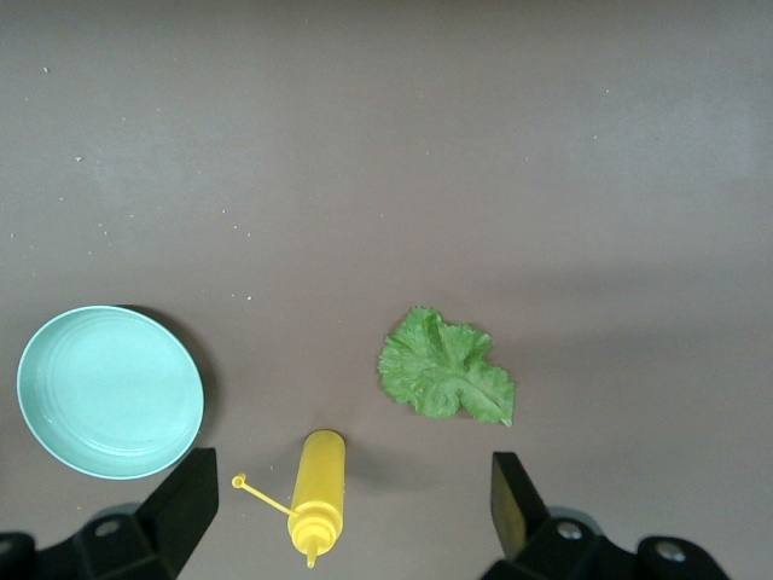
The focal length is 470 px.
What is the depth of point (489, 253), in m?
0.50
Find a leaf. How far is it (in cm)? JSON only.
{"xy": [433, 369], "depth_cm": 51.4}
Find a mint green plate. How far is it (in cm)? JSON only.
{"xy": [111, 393], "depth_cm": 52.1}
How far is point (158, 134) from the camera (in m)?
0.48
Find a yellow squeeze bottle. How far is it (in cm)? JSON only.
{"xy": [315, 522], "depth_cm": 39.3}
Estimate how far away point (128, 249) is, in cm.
49.7
